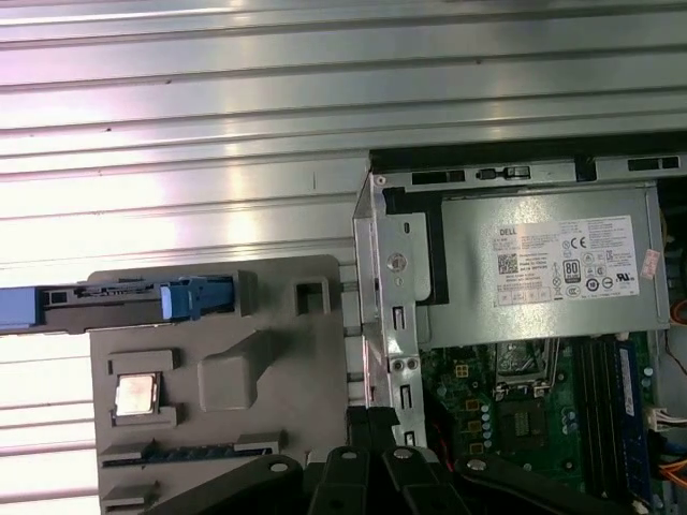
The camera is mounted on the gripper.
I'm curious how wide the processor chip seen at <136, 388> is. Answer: 34 millimeters
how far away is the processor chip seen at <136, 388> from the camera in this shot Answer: 355 millimeters
